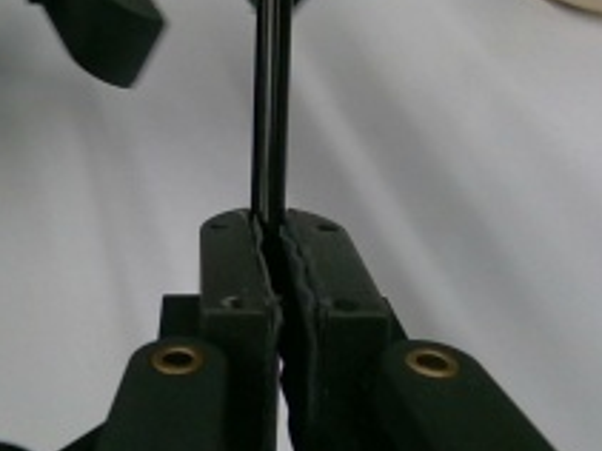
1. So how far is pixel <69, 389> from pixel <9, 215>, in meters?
Close to 0.087 meters.
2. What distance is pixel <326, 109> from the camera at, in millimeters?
Around 270 millimeters.
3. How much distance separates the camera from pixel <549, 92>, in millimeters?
Somewhere near 265 millimeters.
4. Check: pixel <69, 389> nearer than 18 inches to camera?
yes
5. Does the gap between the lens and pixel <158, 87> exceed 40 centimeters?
no
